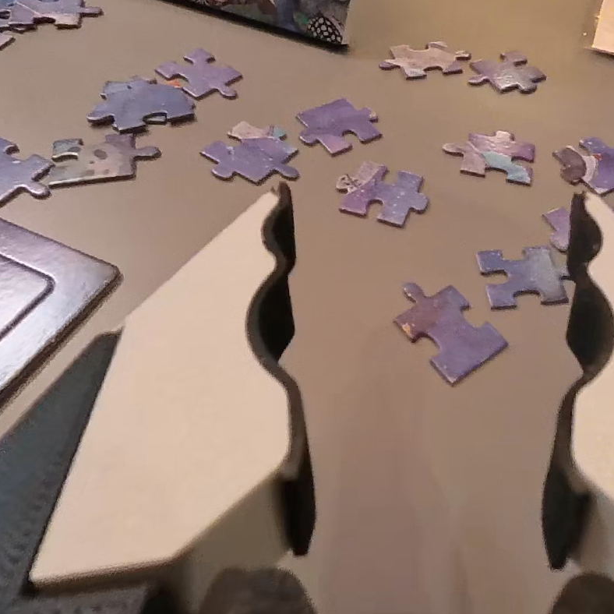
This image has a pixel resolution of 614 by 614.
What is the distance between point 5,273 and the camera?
0.246 metres

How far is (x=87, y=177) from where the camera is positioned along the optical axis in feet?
0.895

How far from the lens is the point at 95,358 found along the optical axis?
3.75 inches

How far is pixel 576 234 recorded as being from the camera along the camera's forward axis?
0.117 metres

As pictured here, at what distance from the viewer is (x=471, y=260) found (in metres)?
0.238

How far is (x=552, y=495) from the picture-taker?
139mm

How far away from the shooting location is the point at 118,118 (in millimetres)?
292

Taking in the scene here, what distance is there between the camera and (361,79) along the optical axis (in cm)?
30.8
